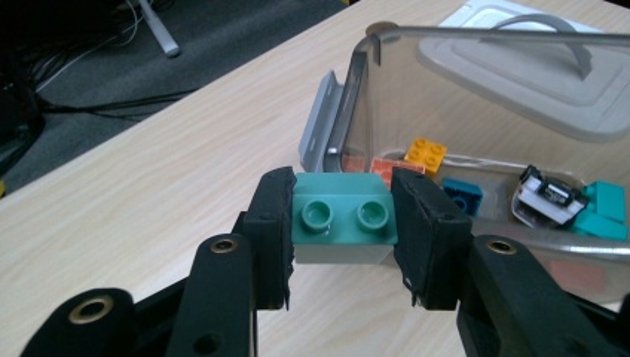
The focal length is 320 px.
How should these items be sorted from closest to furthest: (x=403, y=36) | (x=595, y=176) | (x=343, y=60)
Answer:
(x=403, y=36) < (x=595, y=176) < (x=343, y=60)

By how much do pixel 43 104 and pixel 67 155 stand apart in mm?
383

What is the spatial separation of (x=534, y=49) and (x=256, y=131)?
0.894 ft

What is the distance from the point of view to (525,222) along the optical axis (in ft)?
0.836

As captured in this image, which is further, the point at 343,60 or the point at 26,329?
the point at 343,60

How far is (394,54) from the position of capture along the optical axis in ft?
0.835

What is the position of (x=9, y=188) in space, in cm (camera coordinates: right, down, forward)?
(-113.3, 3.5, 118.9)

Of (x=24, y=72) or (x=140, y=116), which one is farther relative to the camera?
(x=24, y=72)

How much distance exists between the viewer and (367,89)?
0.834ft

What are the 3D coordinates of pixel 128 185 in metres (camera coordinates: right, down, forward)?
(-0.206, 0.007, 0.356)

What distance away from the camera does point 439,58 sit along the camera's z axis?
25.6cm

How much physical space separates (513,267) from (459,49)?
22.9cm

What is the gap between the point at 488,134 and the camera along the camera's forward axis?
0.338m

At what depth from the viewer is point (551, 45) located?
0.224 m

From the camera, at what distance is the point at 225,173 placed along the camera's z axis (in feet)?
1.146

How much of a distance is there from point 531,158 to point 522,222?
0.083m

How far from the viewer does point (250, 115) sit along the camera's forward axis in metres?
0.394

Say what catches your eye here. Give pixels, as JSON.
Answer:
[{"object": "teal brick", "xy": [342, 216]}]
